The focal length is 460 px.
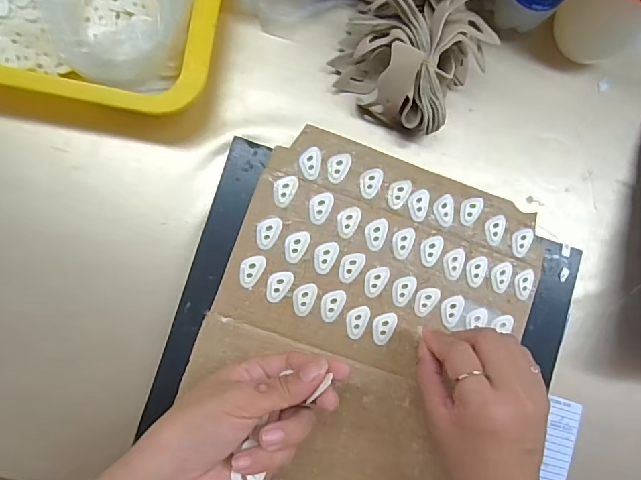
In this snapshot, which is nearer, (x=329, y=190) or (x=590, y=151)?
(x=329, y=190)

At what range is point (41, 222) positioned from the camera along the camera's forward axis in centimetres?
38.8

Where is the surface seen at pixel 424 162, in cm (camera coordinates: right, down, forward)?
(9.0, -6.7, 39.5)

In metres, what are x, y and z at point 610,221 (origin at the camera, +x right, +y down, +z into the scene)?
(0.264, -0.016, 0.404)

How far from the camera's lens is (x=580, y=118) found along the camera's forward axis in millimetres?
413

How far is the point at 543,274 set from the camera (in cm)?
37.0

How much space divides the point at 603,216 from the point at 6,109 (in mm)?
500

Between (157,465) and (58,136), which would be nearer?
(157,465)

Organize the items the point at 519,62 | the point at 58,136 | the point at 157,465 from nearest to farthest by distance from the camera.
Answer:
the point at 157,465 → the point at 58,136 → the point at 519,62

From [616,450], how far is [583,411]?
0.164 ft

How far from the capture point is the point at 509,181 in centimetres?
39.9

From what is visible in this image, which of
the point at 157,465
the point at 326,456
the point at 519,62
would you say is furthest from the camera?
the point at 519,62

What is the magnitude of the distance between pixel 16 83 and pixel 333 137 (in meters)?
0.23

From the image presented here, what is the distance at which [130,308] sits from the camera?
376 millimetres

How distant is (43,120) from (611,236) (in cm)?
48.6

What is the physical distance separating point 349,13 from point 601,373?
1.260 ft

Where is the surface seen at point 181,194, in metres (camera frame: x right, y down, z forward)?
(-0.111, -0.036, 0.372)

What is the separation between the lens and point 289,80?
0.39m

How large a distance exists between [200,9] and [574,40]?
31.3cm

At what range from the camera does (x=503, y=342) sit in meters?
0.29

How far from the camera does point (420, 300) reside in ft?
1.16

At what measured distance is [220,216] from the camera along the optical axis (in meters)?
0.35
